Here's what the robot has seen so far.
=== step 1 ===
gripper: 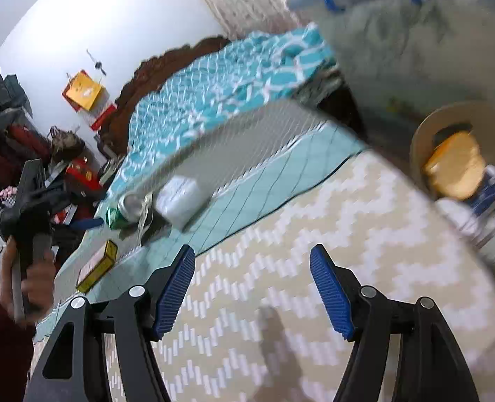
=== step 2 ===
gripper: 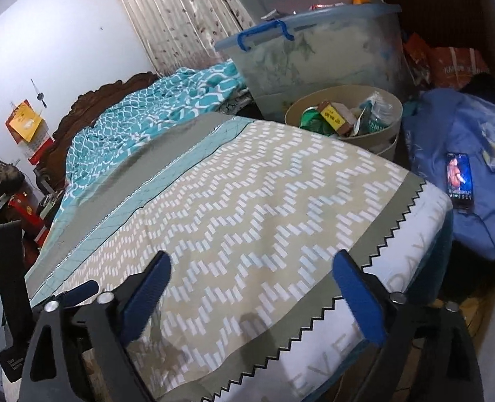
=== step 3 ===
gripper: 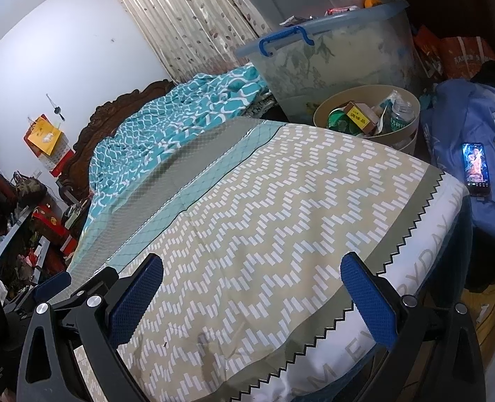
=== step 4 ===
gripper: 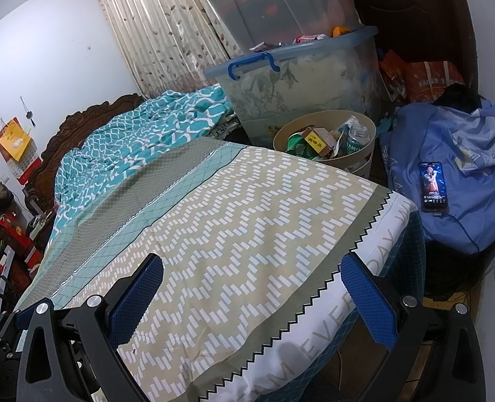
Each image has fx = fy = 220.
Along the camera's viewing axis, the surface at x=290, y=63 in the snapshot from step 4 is 42.0 centimetres out.
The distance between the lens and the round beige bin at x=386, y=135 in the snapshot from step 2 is 24.9 centimetres.
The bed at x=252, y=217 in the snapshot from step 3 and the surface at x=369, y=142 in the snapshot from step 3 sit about 17.6 centimetres from each other.
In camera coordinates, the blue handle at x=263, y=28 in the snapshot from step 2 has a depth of 35.5 centimetres.
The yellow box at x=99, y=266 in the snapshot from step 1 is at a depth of 30.5 centimetres.
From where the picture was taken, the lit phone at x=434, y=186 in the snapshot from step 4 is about 40.1 centimetres away.
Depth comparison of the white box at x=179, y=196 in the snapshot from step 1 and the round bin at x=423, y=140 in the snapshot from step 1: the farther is the white box.
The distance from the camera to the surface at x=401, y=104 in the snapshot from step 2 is 26.4 centimetres.
